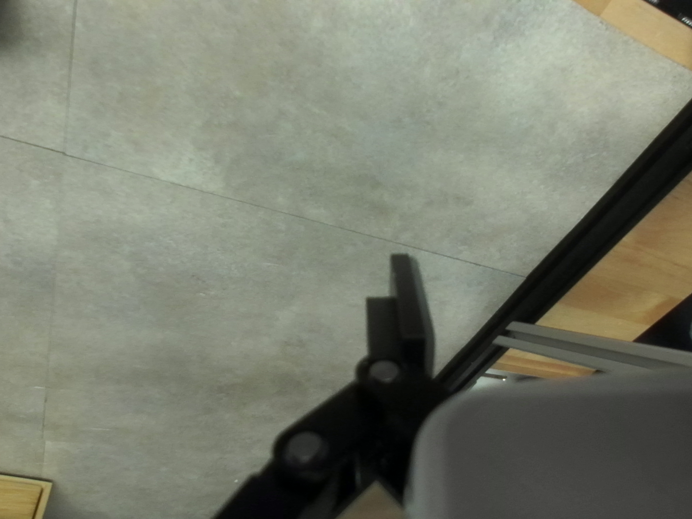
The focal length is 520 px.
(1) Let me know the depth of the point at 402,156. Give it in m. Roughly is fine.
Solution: 0.29
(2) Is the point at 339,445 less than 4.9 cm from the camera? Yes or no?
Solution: No
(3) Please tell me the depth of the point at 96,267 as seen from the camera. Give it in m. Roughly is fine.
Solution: 0.33
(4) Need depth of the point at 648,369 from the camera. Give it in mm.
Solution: 272
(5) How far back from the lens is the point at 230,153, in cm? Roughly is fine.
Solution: 28
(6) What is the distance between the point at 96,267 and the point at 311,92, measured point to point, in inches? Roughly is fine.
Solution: 7
